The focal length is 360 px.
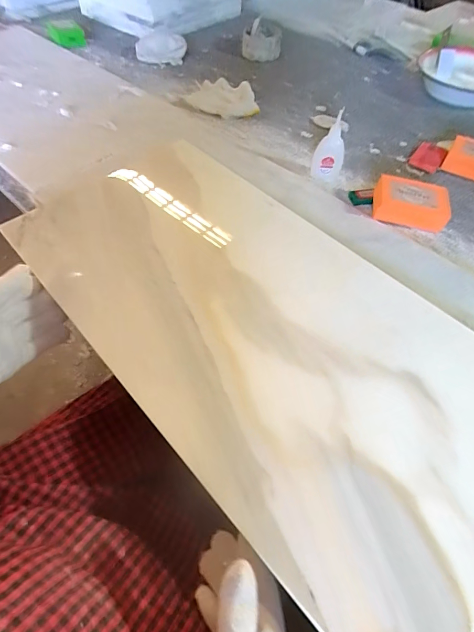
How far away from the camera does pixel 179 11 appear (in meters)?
0.772

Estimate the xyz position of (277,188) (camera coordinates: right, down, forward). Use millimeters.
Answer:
(58, -184, 514)

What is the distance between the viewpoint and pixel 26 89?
69.4 centimetres

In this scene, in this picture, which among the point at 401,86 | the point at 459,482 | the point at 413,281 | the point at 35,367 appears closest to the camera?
the point at 459,482

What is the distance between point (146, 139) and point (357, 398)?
500mm

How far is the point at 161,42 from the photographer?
0.750 m

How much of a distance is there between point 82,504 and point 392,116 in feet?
2.476

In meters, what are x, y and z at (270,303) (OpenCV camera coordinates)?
(0.035, -0.013, 0.379)

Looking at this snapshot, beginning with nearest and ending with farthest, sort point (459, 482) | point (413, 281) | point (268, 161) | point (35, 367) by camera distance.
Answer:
point (459, 482)
point (413, 281)
point (268, 161)
point (35, 367)

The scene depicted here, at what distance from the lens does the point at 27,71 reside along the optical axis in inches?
28.85

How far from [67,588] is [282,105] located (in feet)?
2.412

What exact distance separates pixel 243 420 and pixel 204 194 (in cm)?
33.1

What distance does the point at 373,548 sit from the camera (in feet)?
0.876

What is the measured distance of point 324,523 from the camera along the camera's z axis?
10.88 inches

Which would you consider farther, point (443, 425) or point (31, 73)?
point (31, 73)

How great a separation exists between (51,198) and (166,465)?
1.282 ft

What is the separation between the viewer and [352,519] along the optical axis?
0.278 meters

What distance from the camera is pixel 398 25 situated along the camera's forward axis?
2.741 ft

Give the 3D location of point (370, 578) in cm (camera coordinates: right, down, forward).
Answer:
(9.6, 18.9, 25.7)

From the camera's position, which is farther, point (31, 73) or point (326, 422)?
point (31, 73)

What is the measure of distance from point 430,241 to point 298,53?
1.783 feet

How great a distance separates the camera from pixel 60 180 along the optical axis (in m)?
0.536

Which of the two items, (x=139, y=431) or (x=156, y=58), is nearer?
(x=139, y=431)
